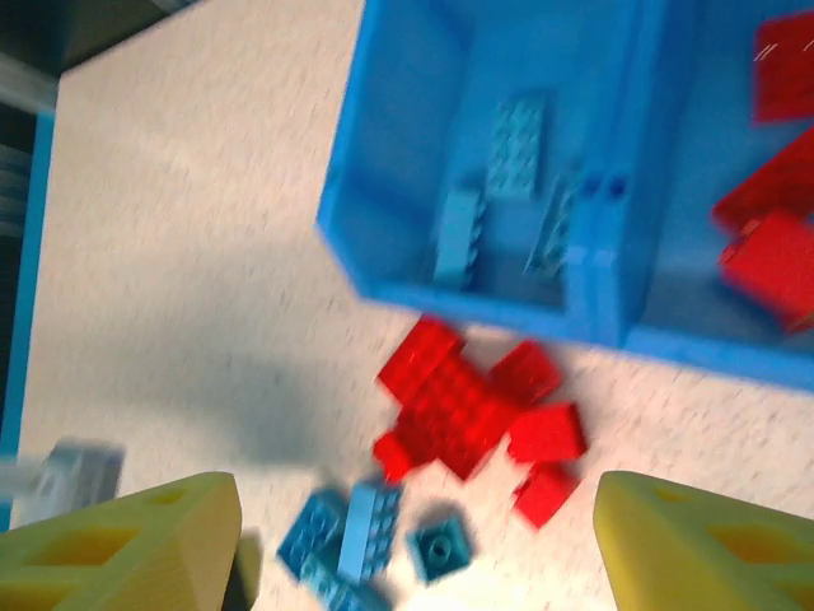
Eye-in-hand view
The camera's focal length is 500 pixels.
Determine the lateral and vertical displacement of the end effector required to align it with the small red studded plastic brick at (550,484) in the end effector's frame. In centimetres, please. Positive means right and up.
7.8, -14.0
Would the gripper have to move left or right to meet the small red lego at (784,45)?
right
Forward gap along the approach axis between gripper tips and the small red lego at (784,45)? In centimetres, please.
22.1
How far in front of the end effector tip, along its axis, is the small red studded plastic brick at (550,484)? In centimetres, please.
14.0
